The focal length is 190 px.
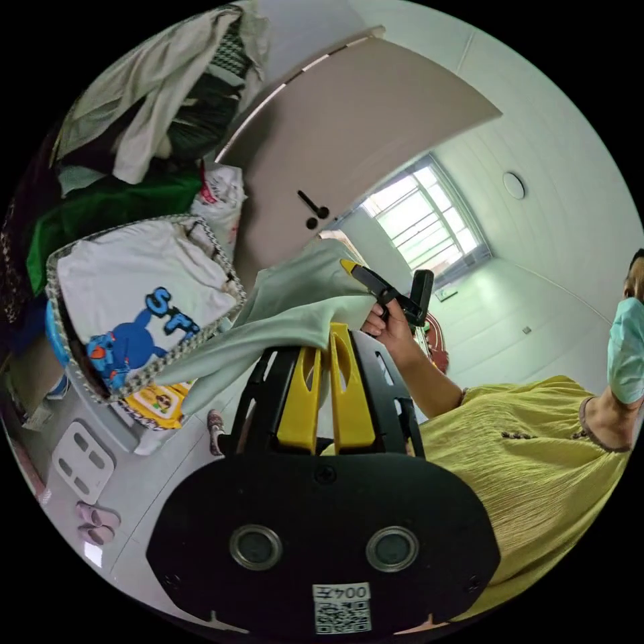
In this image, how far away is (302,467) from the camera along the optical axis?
0.05 meters

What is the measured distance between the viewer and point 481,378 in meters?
1.94

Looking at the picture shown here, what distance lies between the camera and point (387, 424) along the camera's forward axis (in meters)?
0.07

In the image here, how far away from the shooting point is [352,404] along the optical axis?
0.07 metres

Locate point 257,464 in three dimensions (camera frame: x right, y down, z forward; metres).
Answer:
(-0.021, 0.041, 0.047)

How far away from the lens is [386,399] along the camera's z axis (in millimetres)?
75

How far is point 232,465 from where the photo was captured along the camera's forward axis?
0.150ft

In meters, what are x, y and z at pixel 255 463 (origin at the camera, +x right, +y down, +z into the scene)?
(-0.021, 0.041, 0.047)

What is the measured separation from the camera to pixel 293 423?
0.07 m

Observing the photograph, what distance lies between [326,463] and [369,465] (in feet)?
0.04

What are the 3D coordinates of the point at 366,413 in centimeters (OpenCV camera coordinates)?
(1.7, 3.4, 7.0)

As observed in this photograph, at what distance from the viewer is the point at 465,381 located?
6.925 ft

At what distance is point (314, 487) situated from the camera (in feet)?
0.14
